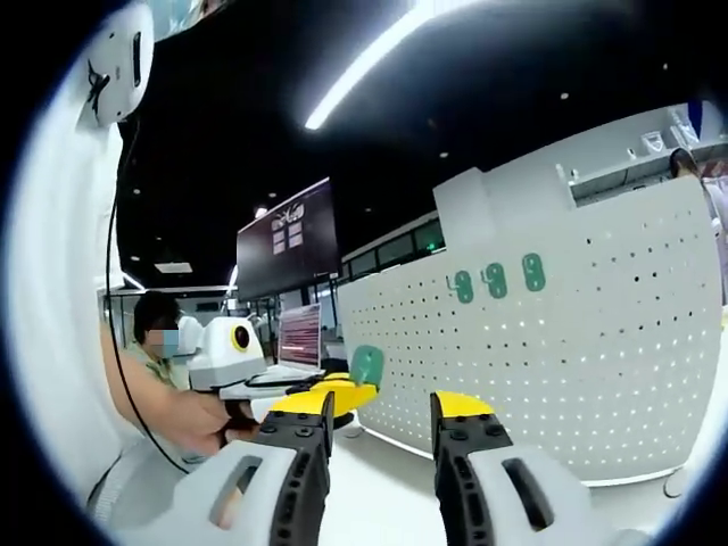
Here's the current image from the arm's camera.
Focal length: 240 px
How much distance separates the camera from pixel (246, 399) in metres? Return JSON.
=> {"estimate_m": 0.15}
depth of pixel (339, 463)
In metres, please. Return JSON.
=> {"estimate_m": 0.38}
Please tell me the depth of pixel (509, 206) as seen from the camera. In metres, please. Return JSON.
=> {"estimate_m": 2.48}
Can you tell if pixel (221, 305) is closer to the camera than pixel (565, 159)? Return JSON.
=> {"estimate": false}
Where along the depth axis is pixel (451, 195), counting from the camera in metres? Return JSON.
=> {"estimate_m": 2.90}
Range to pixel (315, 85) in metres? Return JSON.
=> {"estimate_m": 1.40}
